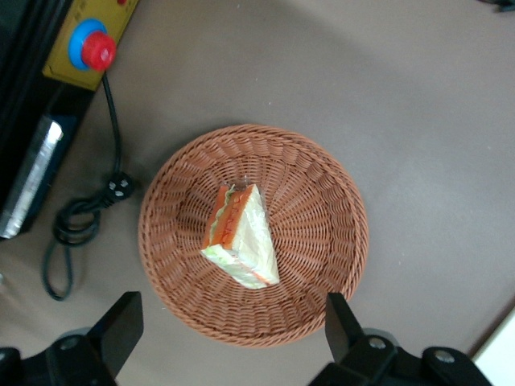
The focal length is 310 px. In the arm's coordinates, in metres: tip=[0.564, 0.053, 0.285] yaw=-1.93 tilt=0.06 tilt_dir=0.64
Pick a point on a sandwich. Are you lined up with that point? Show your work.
Sandwich: pixel (242, 236)
Where the gripper would land: (257, 217)
Gap right in the image ~ -0.014 m
Gap up in the image ~ -0.013 m
Image right, in the arm's axes = (cos(yaw), sin(yaw)) = (cos(-1.93), sin(-1.93)) = (-0.352, -0.936)
Image up, in the arm's axes = (-sin(yaw), cos(yaw)) = (0.936, -0.352)
Move = gap right * image right + gap up * image up = -0.014 * (-0.352, -0.936) + (-0.013) * (0.936, -0.352) = (-0.007, 0.018) m
Target = tip + move = (0.564, 0.053) + (-0.007, 0.018) = (0.557, 0.071) m
Length of the move = sqrt((-0.007)**2 + 0.018**2) = 0.019 m
Lined up (within 0.02 m)? 0.019 < 0.02, so yes
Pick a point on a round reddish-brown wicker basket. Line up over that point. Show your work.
Round reddish-brown wicker basket: pixel (322, 178)
Where the gripper would land: (257, 217)
Gap right in the image ~ 0.081 m
Gap up in the image ~ 0.043 m
Image right, in the arm's axes = (cos(yaw), sin(yaw)) = (cos(-1.93), sin(-1.93)) = (-0.352, -0.936)
Image up, in the arm's axes = (-sin(yaw), cos(yaw)) = (0.936, -0.352)
Move = gap right * image right + gap up * image up = 0.081 * (-0.352, -0.936) + 0.043 * (0.936, -0.352) = (0.012, -0.091) m
Target = tip + move = (0.564, 0.053) + (0.012, -0.091) = (0.576, -0.038) m
Length of the move = sqrt(0.012**2 + (-0.091)**2) = 0.092 m
Lined up before the move (within 0.02 m)? 0.092 >= 0.02, so no
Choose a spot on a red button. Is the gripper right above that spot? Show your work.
Red button: pixel (95, 50)
Where the gripper would land: (257, 217)
Gap right in the image ~ -0.176 m
Gap up in the image ~ 0.191 m
Image right, in the arm's axes = (cos(yaw), sin(yaw)) = (cos(-1.93), sin(-1.93)) = (-0.352, -0.936)
Image up, in the arm's axes = (-sin(yaw), cos(yaw)) = (0.936, -0.352)
Move = gap right * image right + gap up * image up = -0.176 * (-0.352, -0.936) + 0.191 * (0.936, -0.352) = (0.241, 0.098) m
Target = tip + move = (0.564, 0.053) + (0.241, 0.098) = (0.805, 0.151) m
Length of the move = sqrt(0.241**2 + 0.098**2) = 0.260 m
Lined up (within 0.02 m)? 0.260 >= 0.02, so no
